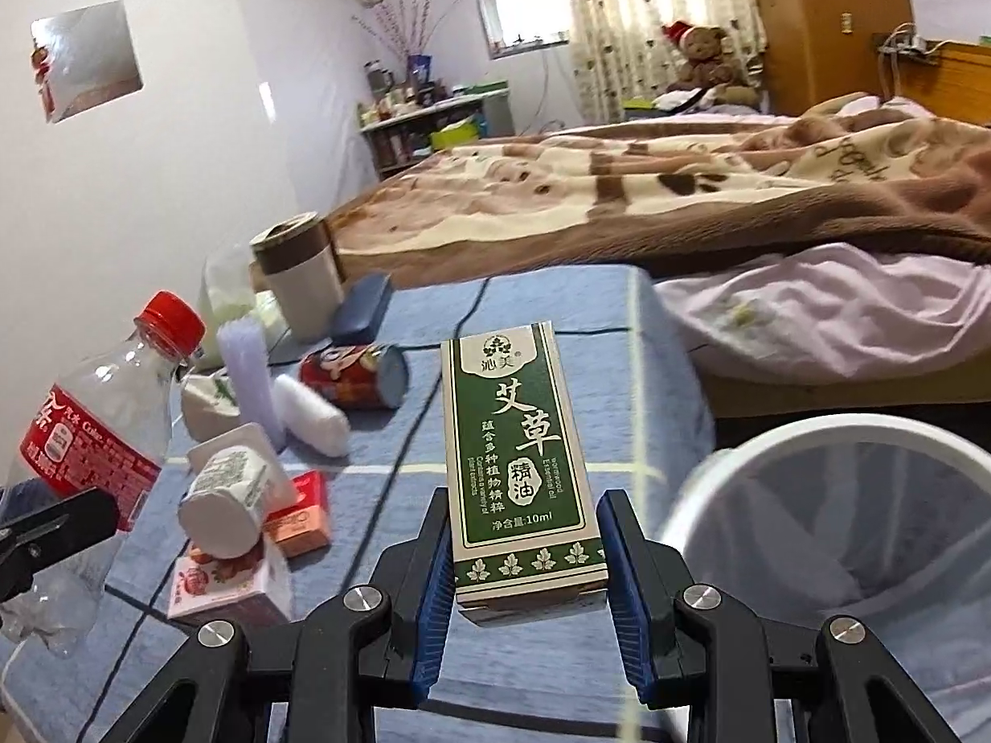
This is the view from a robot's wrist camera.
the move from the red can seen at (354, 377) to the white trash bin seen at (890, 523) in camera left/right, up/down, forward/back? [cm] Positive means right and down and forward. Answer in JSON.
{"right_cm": 37.7, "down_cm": 9.9, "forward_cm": -10.5}
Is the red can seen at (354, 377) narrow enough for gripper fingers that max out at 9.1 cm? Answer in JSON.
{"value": true}
